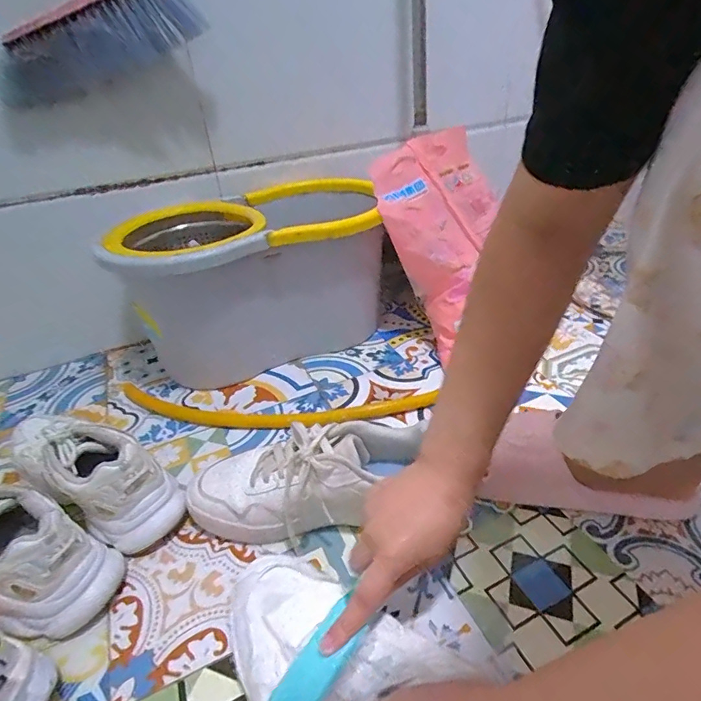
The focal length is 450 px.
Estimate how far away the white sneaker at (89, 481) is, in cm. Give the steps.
Opposite edges: (28, 419), (168, 534)
Physical span across the line of sight ≈ 21.0 cm
Span in the image = √((168 - 28)² + (534 - 419)²) = 181 px
Distance from the camera = focal length · physical span / span in the image = 450 · 21.0 / 181 = 52.2 cm
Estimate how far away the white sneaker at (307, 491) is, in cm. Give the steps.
Opposite edges: (186, 504), (416, 454)
Physical span across the line of sight ≈ 25.1 cm
Span in the image = √((416 - 186)² + (504 - 454)²) = 235 px
Distance from the camera = focal length · physical span / span in the image = 450 · 25.1 / 235 = 48.1 cm
